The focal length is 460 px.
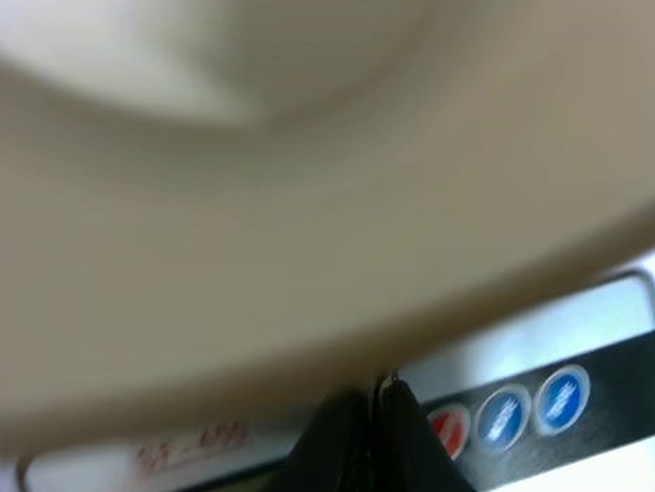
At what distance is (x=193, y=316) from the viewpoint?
0.362ft

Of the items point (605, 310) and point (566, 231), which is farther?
point (566, 231)

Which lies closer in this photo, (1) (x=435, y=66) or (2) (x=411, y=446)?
(2) (x=411, y=446)

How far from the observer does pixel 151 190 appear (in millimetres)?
117

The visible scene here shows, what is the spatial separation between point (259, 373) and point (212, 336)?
1.4cm

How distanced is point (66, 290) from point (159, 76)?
0.185ft

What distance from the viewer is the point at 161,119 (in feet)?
0.387

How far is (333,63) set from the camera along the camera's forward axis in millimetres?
119

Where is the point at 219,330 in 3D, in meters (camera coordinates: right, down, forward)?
(-0.025, 0.020, 0.109)

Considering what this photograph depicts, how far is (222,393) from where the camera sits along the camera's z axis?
108 millimetres

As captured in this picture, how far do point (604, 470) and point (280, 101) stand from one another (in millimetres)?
119

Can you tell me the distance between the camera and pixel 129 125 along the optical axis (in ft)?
0.385

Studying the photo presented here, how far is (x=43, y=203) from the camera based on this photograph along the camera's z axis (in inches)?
4.55

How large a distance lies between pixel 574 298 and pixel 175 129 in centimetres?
10.4

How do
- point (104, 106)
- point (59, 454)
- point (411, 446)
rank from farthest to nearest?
point (104, 106), point (59, 454), point (411, 446)

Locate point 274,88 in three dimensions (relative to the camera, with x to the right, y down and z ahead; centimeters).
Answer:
(-1.3, -4.1, 11.9)

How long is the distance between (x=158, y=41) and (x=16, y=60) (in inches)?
1.29

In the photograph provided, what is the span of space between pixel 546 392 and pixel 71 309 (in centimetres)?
11.1

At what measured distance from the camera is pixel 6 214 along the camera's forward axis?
0.115 metres

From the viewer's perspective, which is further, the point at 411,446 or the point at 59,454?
the point at 59,454

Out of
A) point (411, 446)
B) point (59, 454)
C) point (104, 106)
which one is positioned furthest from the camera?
point (104, 106)

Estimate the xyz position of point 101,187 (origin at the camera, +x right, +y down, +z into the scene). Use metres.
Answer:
(-0.055, -0.014, 0.117)

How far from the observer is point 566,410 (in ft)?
0.318
